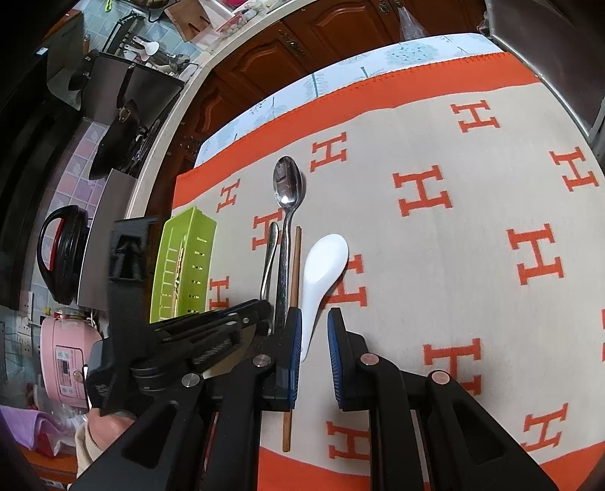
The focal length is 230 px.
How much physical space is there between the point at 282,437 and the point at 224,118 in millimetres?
935

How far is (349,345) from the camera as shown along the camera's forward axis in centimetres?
8.3

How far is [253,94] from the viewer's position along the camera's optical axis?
796 mm

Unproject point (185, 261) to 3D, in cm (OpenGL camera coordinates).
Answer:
(-17.1, -0.3, -27.7)

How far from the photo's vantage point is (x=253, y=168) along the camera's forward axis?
0.314 m

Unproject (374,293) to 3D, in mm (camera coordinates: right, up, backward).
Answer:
(49, -28, -183)

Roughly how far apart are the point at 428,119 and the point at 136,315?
29.9 centimetres

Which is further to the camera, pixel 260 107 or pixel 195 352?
pixel 260 107

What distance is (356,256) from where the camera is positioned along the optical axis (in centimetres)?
19.9

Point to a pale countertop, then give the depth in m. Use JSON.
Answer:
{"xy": [170, 125], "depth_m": 0.495}

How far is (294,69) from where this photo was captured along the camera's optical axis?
689 millimetres

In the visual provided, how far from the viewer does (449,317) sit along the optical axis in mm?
147

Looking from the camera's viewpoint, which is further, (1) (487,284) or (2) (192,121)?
(2) (192,121)

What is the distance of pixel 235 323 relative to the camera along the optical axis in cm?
15.8

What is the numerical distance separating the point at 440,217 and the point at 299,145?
198 mm

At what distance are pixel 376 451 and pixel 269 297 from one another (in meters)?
0.209

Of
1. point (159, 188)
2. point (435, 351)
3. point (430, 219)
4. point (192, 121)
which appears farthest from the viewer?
point (192, 121)

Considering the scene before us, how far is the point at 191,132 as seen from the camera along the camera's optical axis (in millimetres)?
586
